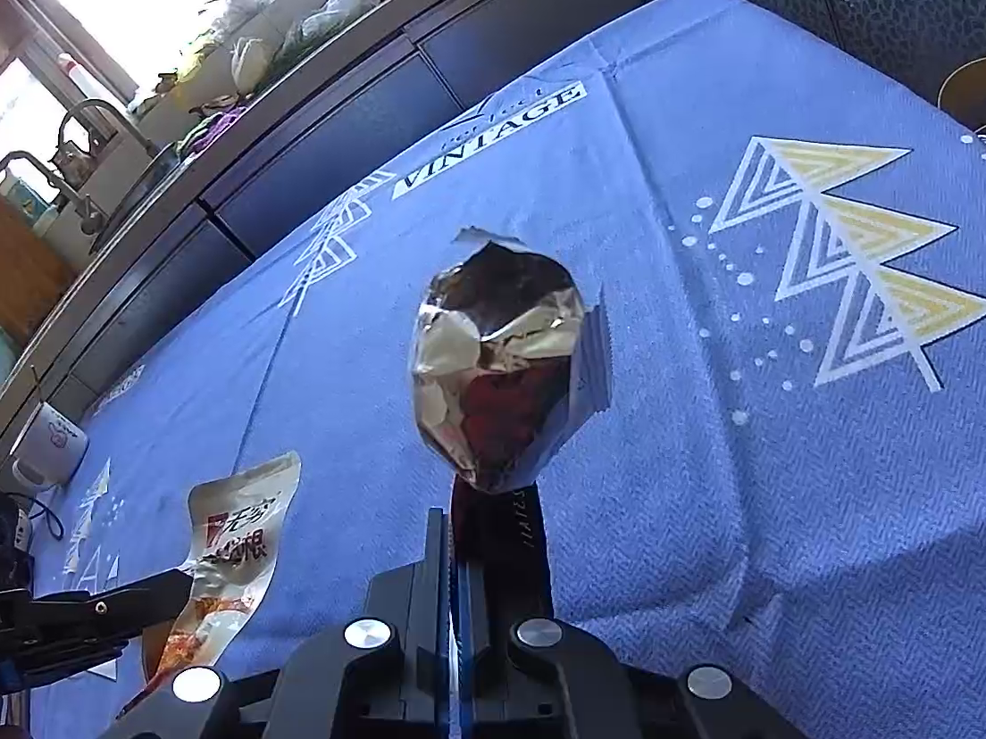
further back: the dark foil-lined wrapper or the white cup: the white cup
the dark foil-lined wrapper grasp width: 3 centimetres
